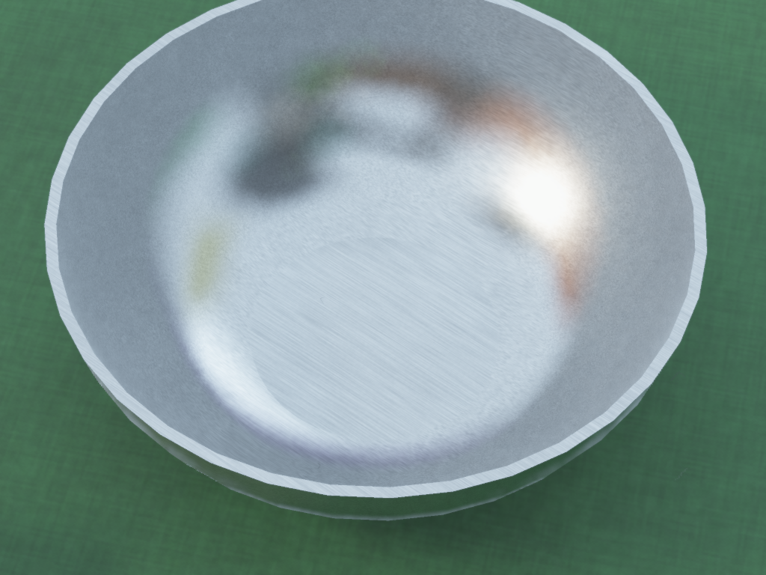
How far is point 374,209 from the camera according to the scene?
0.676 metres

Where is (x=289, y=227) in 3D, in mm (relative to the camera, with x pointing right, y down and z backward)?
(-27, -17, -672)

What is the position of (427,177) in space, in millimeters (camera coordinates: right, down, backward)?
(13, -31, -677)

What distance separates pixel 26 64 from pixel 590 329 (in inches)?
7.78

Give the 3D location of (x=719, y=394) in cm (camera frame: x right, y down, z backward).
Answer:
(9.2, 2.9, -64.6)

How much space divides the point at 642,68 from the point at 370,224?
105 mm

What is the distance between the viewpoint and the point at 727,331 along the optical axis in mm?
659

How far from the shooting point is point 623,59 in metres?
0.719

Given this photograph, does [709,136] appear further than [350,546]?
Yes

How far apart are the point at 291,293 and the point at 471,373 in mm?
57

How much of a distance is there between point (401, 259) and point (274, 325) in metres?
0.042

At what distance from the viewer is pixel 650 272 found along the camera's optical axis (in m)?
0.630

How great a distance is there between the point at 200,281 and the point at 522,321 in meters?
0.090

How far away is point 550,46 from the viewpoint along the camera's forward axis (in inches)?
25.70

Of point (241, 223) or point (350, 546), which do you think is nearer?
point (350, 546)

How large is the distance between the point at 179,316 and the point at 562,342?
0.345ft

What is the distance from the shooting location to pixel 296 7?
2.162 feet

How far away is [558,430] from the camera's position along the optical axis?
61.5 cm

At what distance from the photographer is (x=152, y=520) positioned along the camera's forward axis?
620mm

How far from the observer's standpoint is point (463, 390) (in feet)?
2.103
